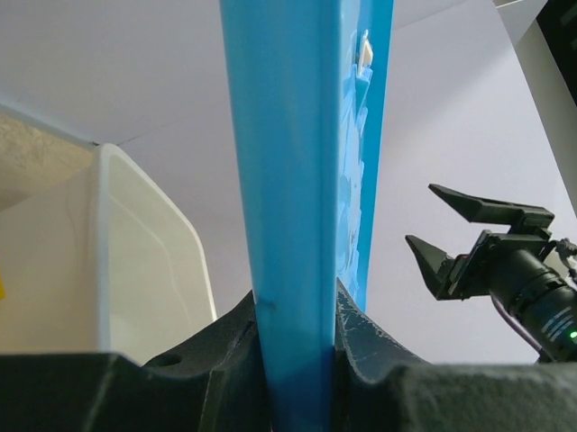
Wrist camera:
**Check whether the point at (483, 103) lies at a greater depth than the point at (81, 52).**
yes

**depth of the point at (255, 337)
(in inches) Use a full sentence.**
The distance from the camera to the point at (255, 337) is 3.5 inches.

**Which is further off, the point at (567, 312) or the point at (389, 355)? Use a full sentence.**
Comparing how far the point at (567, 312) and the point at (389, 355) are from the camera, the farther is the point at (567, 312).

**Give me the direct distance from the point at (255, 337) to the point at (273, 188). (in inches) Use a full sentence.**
The Euclidean distance from the point at (255, 337) to the point at (273, 188) measures 1.5 inches.

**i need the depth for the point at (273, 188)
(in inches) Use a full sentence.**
The point at (273, 188) is at a depth of 2.7 inches.

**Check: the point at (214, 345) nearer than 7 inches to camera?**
yes

